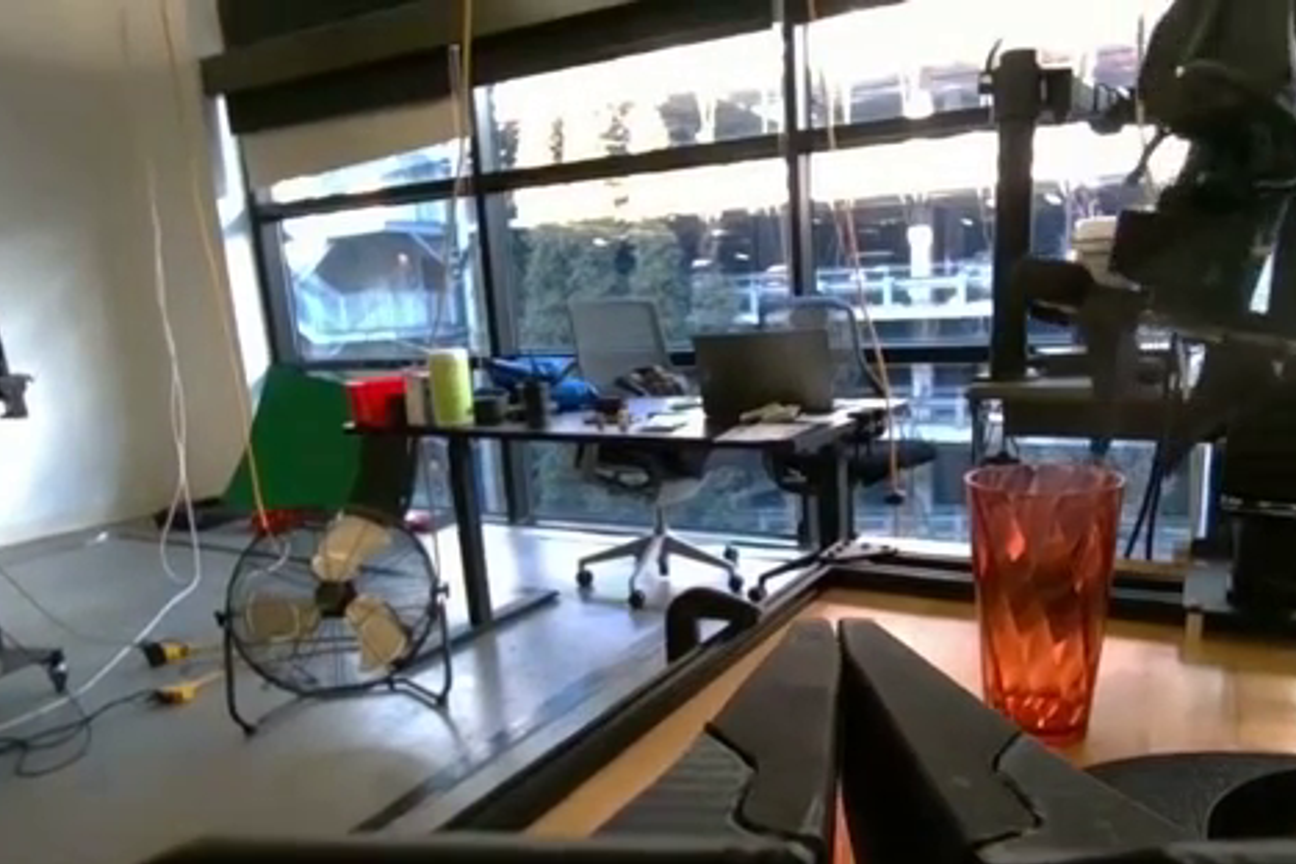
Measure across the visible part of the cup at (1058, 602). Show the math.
True size ≈ 7.4 cm
Opposite edges: (978, 602), (1106, 602)
Size in pixels = 1106 - 978 = 128 px
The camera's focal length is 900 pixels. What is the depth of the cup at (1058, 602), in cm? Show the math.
Depth = focal length × true size / size in pixels = 900 × 7.4 / 128 = 52.0 cm
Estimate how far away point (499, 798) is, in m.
0.473
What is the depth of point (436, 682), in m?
2.839
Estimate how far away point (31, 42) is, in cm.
411.7
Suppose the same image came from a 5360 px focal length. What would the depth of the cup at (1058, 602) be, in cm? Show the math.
Depth = focal length × true size / size in pixels = 5360 × 7.4 / 128 = 309.9 cm
